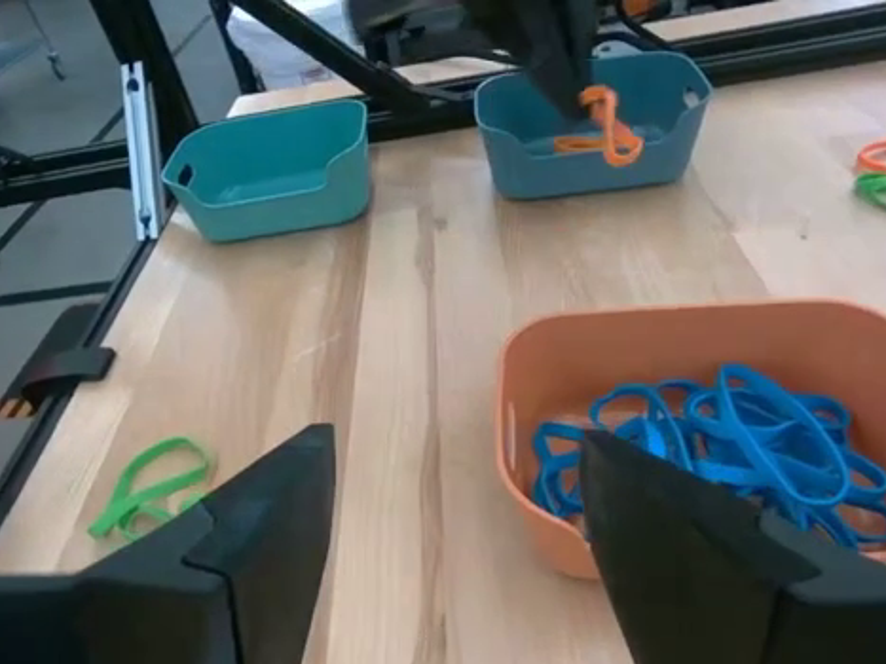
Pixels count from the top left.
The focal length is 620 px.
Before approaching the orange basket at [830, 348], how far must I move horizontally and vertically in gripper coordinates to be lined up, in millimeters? right: 166; down: 34
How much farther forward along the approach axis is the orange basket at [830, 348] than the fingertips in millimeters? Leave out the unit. 140
